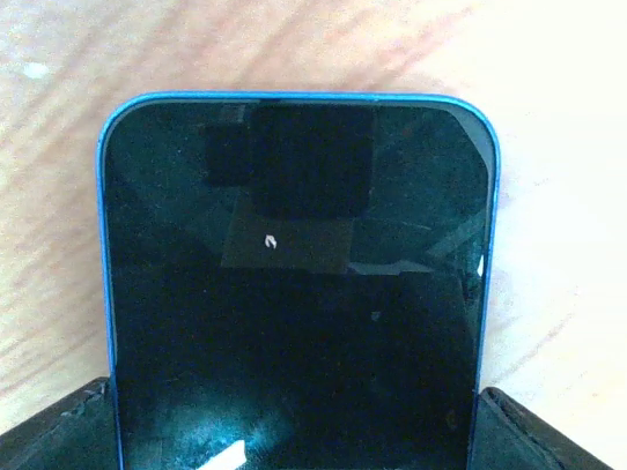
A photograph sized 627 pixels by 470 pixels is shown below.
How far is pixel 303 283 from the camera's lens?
8.3cm

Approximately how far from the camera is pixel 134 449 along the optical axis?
0.09 m

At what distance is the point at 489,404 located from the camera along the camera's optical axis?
0.285 ft

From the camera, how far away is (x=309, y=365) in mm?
85

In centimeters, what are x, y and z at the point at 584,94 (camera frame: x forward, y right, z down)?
(9.2, 5.3, -2.8)

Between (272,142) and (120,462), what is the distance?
0.07 meters

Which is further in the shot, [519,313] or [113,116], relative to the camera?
[519,313]

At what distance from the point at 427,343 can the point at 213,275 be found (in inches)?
1.66

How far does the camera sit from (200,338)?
0.273 feet

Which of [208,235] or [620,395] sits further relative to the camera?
[620,395]

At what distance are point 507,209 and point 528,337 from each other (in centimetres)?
2.9

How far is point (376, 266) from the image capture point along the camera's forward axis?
0.08 m

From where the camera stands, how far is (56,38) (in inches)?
3.43

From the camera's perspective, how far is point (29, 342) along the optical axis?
0.320ft

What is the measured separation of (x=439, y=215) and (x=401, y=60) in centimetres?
3.2

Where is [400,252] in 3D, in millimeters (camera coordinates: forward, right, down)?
(83, 16, 3)

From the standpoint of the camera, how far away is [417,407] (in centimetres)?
8.7

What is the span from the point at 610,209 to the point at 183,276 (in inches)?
3.44

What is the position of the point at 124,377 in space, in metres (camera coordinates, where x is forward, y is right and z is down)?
(0.083, -0.036, 0.027)

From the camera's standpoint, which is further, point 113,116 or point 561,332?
point 561,332

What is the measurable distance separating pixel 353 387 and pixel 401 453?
0.056ft
